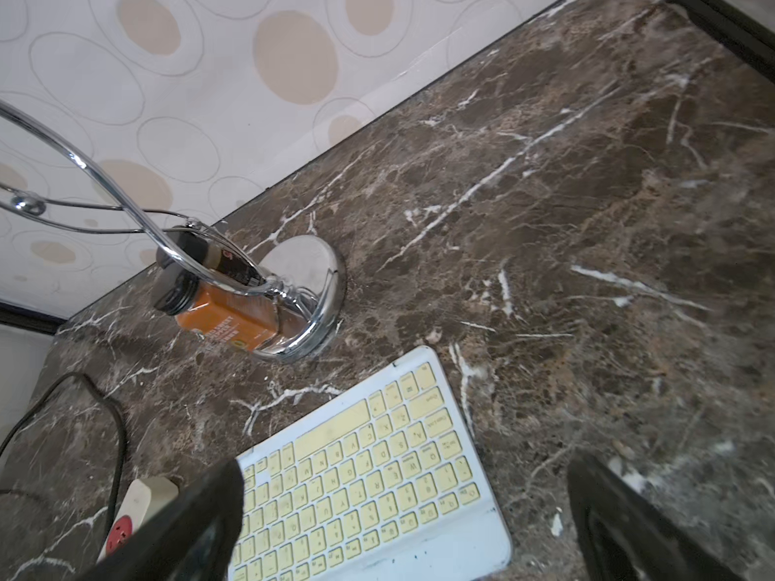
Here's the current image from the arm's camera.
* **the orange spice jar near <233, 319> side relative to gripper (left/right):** left
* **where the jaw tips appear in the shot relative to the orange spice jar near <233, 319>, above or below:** below
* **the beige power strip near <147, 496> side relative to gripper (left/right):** left
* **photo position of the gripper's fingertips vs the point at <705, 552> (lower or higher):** higher
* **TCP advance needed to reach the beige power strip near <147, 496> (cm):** 14.6
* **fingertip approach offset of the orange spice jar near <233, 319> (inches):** 7.6
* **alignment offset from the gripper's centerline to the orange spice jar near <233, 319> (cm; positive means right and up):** (-15.8, -7.5)
